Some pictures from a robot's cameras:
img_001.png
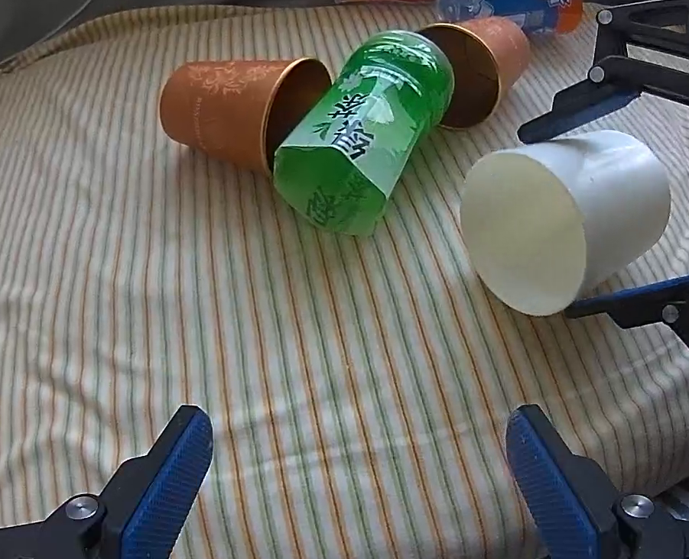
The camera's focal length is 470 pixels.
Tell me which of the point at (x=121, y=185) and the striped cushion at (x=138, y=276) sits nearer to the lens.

striped cushion at (x=138, y=276)

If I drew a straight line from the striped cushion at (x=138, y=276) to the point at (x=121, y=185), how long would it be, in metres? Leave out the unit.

0.073

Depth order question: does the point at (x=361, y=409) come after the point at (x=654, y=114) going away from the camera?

no

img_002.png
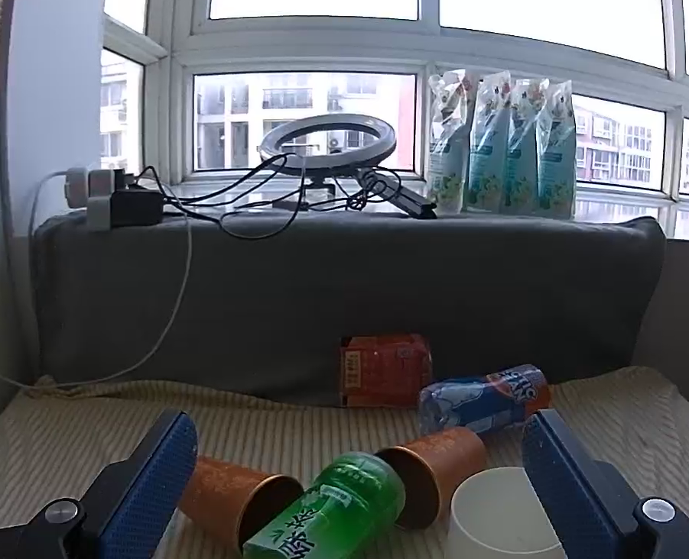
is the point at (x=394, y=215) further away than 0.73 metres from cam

no

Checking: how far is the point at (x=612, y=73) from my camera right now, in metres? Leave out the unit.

1.185

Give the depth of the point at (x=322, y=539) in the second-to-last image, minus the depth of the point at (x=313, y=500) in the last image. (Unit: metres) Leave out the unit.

-0.114

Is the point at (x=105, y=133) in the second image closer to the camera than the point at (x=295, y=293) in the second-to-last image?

no

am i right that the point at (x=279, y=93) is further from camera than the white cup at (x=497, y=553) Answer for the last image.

yes

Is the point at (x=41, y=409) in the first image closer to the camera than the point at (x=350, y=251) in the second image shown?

yes

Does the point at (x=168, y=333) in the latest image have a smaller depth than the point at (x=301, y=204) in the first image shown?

no

